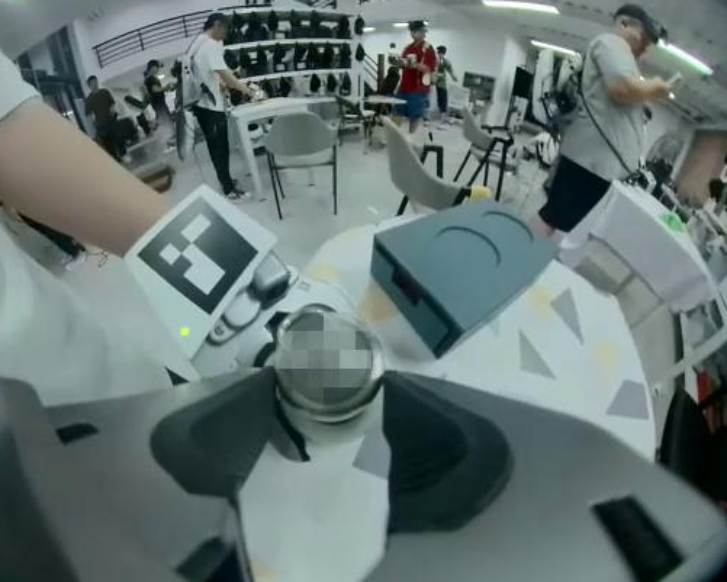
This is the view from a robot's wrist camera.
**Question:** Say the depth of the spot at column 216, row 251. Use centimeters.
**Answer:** Approx. 10.9 centimeters

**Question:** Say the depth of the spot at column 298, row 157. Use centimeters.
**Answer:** Approx. 125.4 centimeters

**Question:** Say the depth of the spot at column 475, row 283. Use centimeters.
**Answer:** Approx. 22.3 centimeters

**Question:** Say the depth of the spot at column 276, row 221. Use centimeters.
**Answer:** Approx. 157.6 centimeters

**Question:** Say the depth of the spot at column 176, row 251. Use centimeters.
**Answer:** Approx. 9.2 centimeters

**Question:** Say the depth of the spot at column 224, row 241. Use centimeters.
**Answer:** Approx. 11.2 centimeters

